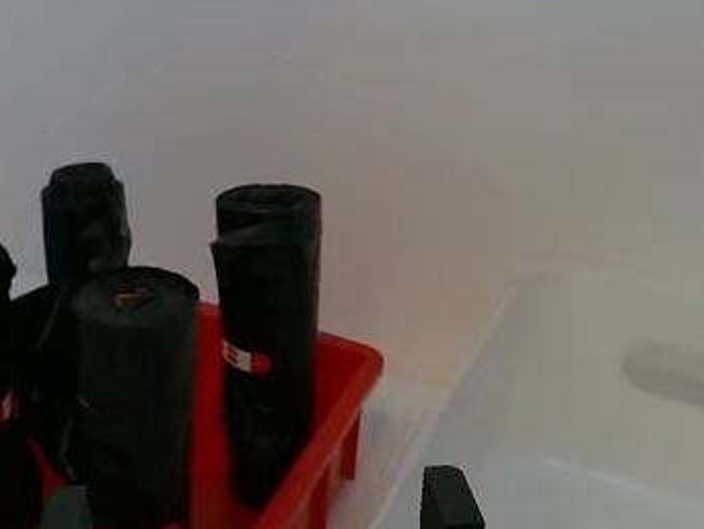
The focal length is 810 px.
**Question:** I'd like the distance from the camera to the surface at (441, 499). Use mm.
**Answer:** 159 millimetres

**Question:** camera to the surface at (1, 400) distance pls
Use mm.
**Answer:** 308 millimetres

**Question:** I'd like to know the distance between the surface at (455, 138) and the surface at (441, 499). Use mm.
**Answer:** 334 millimetres

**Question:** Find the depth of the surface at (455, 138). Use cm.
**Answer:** 47.0 centimetres

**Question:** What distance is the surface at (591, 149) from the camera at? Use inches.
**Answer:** 17.6 inches

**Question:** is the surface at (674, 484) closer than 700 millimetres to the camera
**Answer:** yes

